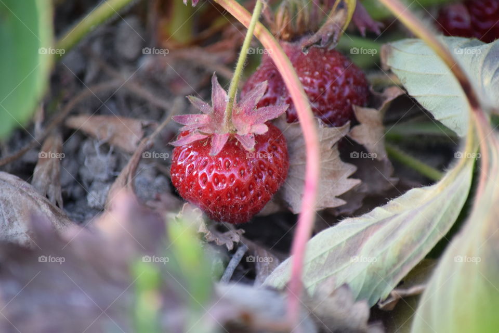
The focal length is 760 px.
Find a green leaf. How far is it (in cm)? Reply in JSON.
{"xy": [383, 238], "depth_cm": 14.6}
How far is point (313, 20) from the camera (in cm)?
17.8
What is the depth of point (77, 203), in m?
0.18
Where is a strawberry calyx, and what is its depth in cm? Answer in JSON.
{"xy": [237, 123], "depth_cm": 15.6}
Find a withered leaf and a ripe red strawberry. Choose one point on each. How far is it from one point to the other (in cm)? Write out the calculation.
Withered leaf: pixel (327, 167), depth ≈ 16.7 cm
Ripe red strawberry: pixel (230, 156), depth ≈ 15.7 cm
Gap in the image plane ≈ 2.1 cm
Depth gap = 16.7 - 15.7 = 1.0 cm
Total distance = sqrt(gap in the image plane^2 + depth gap^2) = sqrt(2.1^2 + 1.0^2) = 2.3 cm
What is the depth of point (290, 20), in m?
0.18
